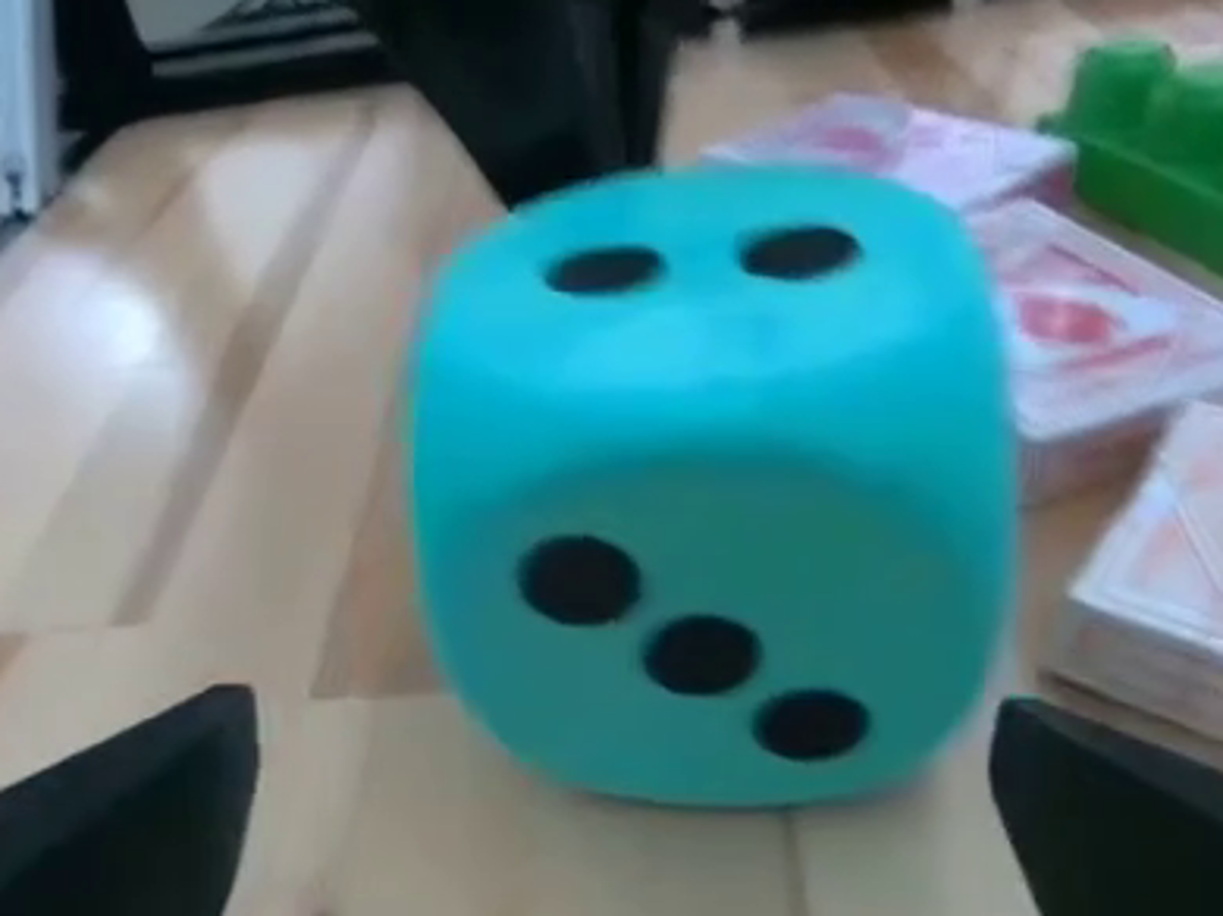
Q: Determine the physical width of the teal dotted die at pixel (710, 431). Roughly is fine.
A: 7 centimeters
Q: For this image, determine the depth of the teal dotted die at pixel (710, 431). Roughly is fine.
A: 11 centimeters
